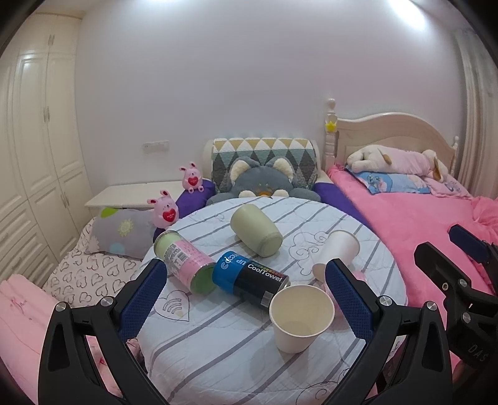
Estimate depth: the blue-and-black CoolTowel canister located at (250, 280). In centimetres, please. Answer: 25.8 centimetres
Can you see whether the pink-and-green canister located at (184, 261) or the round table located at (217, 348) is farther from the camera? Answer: The pink-and-green canister
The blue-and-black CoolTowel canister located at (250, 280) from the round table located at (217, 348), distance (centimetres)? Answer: 11.2 centimetres
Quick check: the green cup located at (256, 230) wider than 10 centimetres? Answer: No
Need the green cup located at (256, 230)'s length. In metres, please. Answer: 0.121 metres
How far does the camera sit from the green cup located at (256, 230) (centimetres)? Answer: 36.7 centimetres
